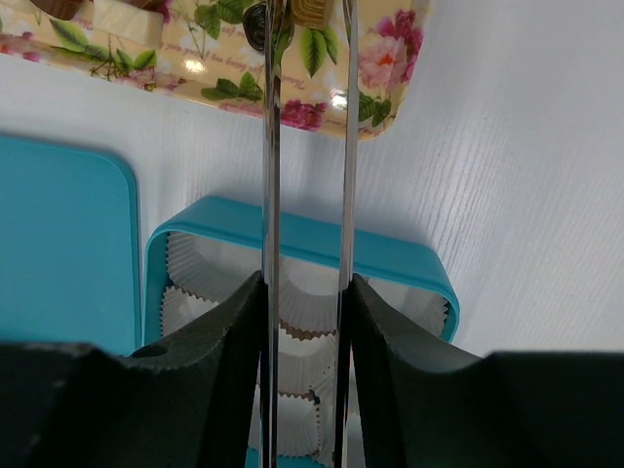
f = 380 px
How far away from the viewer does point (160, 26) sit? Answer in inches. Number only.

8.8

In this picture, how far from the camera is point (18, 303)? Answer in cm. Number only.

31.8

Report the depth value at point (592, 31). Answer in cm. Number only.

20.2

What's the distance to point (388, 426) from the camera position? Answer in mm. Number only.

65

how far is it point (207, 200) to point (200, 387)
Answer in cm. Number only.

21.1

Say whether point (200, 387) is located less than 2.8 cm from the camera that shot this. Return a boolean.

false

